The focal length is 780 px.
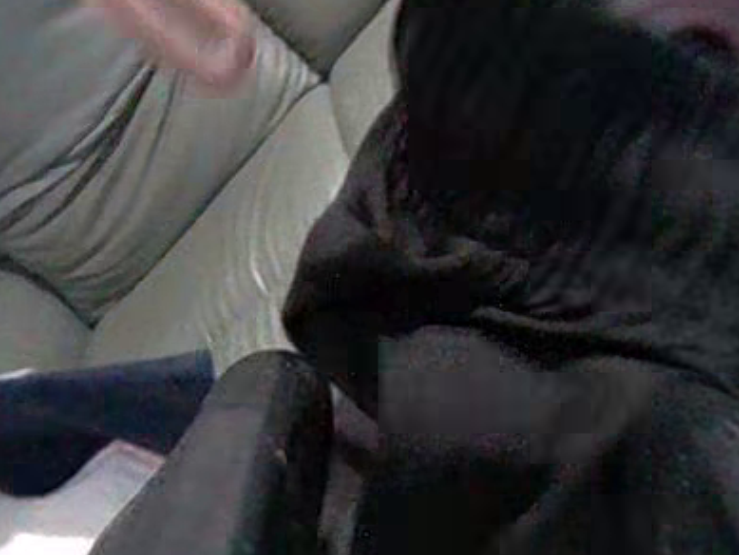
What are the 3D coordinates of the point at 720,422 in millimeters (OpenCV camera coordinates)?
(35, 14, 73)

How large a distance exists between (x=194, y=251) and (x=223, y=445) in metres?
0.882

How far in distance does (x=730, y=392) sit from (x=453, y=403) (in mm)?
32

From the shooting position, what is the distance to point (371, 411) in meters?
0.100

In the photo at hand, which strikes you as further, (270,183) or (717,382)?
(270,183)

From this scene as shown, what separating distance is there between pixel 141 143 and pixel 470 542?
938 millimetres

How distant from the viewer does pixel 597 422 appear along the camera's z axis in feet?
0.288

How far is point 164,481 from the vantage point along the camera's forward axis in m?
0.068

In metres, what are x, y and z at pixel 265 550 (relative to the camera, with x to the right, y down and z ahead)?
(-0.009, 0.023, 0.063)

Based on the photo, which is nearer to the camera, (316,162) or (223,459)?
(223,459)

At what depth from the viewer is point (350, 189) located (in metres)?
0.107

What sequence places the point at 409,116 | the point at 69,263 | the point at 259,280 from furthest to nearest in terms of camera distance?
the point at 69,263 → the point at 259,280 → the point at 409,116

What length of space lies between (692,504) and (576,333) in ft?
0.090

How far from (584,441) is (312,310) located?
4.1 centimetres

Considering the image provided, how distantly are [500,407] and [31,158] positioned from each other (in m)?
0.985

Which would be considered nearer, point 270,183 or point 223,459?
point 223,459

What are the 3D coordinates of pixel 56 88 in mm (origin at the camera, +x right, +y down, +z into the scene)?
(-367, -221, 945)

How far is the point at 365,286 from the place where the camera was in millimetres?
100

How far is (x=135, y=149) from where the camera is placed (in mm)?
968

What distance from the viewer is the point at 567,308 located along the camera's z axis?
0.093 meters

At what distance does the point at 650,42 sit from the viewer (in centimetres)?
8.3

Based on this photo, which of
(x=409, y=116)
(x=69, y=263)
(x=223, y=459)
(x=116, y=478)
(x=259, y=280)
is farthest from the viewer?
(x=69, y=263)

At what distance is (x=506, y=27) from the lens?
0.267 ft
